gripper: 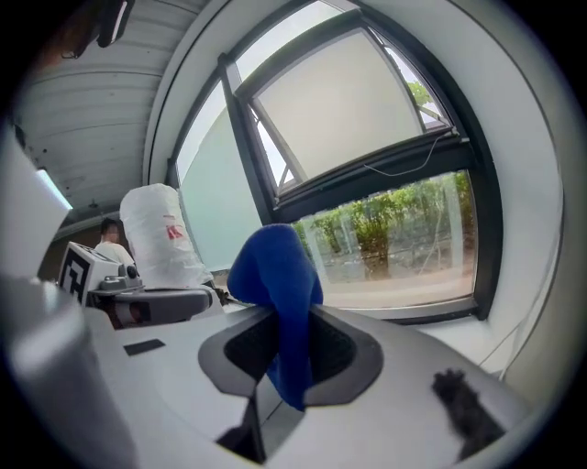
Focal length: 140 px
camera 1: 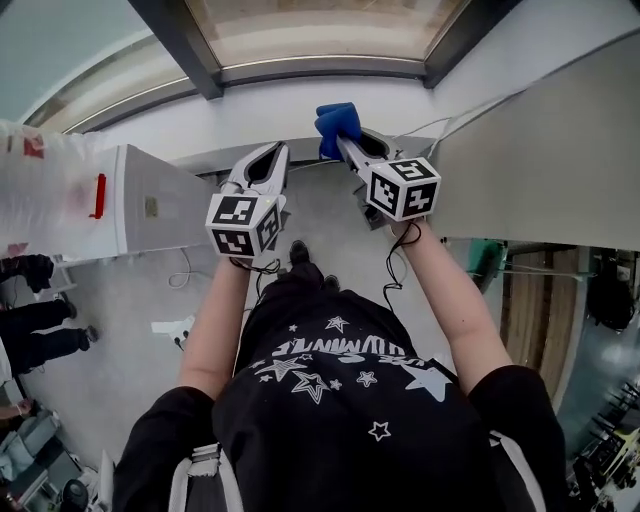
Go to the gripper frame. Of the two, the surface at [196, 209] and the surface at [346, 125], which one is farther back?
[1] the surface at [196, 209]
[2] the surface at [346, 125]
1
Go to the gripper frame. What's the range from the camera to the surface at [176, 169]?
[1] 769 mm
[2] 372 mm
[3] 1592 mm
3
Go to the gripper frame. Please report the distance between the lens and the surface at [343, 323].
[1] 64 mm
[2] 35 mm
1
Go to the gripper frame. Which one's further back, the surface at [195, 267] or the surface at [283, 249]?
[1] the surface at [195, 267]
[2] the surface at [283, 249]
1
